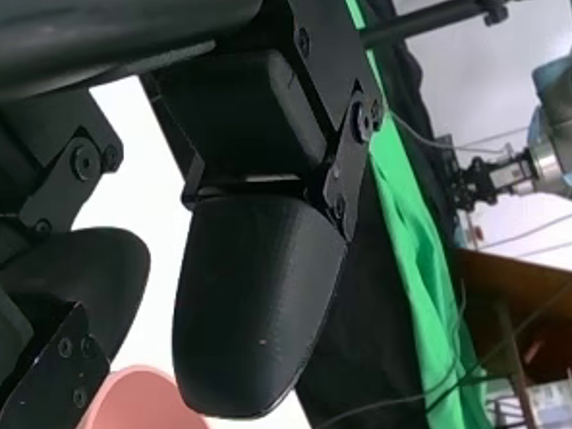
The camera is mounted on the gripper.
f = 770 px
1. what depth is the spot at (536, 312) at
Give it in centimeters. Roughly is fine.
113 cm
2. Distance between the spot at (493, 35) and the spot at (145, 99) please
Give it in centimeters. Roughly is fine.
169 cm
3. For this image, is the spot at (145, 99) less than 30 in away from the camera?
yes
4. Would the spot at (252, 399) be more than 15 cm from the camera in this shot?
no
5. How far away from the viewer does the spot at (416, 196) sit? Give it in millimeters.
1085 mm
